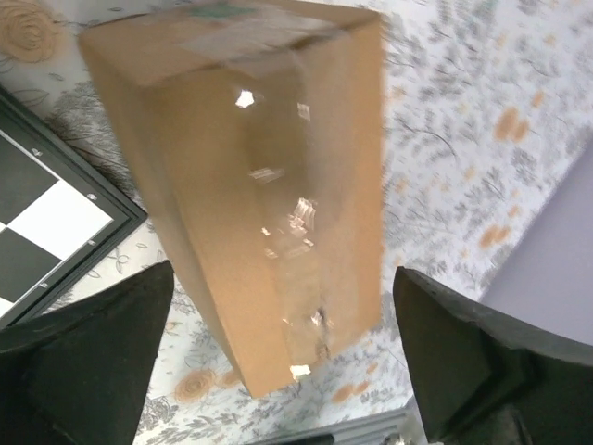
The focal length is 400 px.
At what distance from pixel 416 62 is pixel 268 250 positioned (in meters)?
0.251

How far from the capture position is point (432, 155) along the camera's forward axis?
1.333 ft

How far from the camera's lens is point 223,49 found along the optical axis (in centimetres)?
12.7

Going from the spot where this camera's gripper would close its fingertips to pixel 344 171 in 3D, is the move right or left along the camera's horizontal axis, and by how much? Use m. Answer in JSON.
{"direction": "right", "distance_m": 0.025}

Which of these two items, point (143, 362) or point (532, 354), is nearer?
point (532, 354)

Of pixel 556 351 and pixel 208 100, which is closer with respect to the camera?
pixel 556 351

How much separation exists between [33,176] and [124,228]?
0.056 meters

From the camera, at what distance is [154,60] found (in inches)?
5.06

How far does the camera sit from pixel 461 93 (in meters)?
0.385

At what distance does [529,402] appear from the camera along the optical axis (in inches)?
2.68

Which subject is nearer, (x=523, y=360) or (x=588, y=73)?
(x=523, y=360)

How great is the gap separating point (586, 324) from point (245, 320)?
24.10 inches

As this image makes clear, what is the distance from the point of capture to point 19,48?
0.184 m

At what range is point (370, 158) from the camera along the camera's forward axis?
170mm

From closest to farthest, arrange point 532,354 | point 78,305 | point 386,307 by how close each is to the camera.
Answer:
point 532,354 → point 78,305 → point 386,307

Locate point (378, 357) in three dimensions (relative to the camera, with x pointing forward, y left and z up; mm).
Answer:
(563, -116, -191)

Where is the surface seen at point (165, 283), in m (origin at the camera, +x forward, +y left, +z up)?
(0.141, 0.047, -0.022)

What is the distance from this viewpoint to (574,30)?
1.454 feet

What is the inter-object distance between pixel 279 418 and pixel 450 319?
0.453 metres

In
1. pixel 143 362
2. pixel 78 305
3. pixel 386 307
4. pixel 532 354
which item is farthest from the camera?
pixel 386 307

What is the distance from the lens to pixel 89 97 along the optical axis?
0.210 metres

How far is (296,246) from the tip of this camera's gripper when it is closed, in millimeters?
22

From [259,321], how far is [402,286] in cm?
7.4

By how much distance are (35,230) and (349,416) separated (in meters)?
0.547

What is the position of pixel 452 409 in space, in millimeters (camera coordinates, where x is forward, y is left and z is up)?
(98, -39, -46)

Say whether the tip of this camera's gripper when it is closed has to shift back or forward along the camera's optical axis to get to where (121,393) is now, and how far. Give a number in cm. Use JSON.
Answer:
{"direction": "back", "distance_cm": 4.4}

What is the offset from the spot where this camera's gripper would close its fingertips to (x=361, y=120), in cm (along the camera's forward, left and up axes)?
(0.7, -3.1, 6.0)
